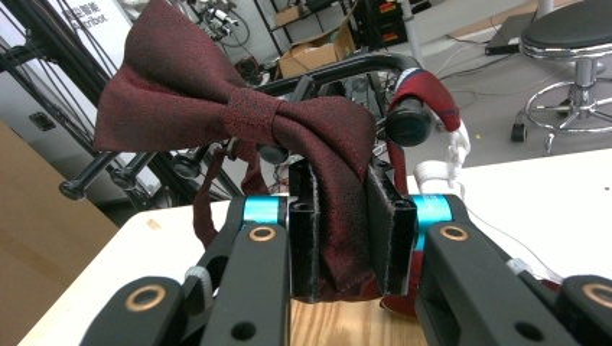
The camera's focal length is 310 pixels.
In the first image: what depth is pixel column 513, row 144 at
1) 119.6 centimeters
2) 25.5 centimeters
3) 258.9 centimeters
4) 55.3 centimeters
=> 1
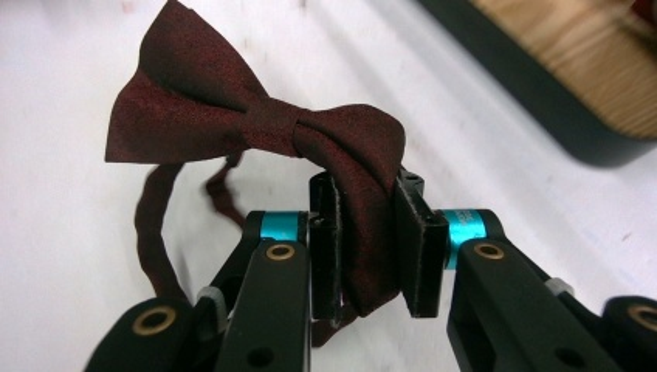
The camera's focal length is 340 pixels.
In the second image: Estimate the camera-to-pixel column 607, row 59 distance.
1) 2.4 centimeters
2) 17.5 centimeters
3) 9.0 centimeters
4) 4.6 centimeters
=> 2
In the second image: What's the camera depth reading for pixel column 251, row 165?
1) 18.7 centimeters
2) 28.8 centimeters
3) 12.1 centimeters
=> 1
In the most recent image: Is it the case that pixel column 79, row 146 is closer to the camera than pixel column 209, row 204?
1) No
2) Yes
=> 1
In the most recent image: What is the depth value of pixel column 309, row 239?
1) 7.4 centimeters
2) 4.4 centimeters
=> 1
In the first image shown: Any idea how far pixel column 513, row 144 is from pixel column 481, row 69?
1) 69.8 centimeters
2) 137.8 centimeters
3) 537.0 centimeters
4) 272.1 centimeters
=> 1
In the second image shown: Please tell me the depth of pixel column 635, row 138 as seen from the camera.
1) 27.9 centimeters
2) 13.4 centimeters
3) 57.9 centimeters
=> 2
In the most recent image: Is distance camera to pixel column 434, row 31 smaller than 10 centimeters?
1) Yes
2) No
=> 2
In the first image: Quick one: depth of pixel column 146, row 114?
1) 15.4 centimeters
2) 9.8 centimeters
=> 2
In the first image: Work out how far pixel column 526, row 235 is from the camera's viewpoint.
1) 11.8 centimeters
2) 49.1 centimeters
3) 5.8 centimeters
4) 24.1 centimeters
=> 4
